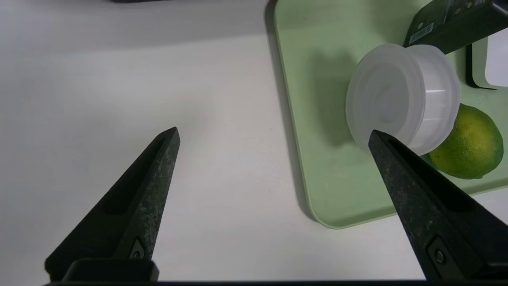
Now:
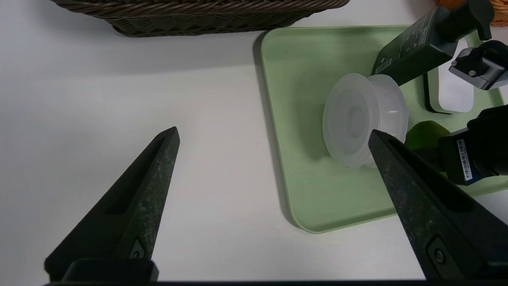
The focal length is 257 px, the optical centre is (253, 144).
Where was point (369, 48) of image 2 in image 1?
[404, 10]
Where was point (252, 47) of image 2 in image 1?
[264, 11]
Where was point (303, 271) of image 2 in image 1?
[321, 268]
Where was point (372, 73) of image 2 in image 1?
[405, 42]
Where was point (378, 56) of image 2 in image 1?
[413, 20]
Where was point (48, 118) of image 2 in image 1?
[30, 104]
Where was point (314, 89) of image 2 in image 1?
[337, 62]
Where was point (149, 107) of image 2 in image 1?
[145, 88]
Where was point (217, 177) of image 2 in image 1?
[225, 168]
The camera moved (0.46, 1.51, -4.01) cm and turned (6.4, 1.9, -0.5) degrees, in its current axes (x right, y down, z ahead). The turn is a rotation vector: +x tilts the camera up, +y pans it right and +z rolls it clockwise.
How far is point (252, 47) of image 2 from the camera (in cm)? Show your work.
In image 1: (264, 11)
Lens distortion: small
Corrected for the turn = (264, 11) rotated by (-6.4, -1.9, 0.5) degrees = (256, 46)
Parallax in x = 256 - 252 = 4 px, too small to triangulate
Estimated depth ≈ 34.3 cm
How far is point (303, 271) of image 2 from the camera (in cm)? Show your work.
In image 1: (321, 268)
Lens distortion: small
Corrected for the turn = (321, 268) rotated by (-6.4, -1.9, 0.5) degrees = (315, 305)
Parallax in y = 305 - 271 = 34 px
Pixels from centre = 305 - 144 = 161 px
Depth = (focal length · move down - pixels from centre · move ahead) / parallax = (257 · 1.51 - 161 · (-4.01)) / 34 = (388.07 - (-645.61)) / 34 = 1033.68 / 34 = 30.4 cm
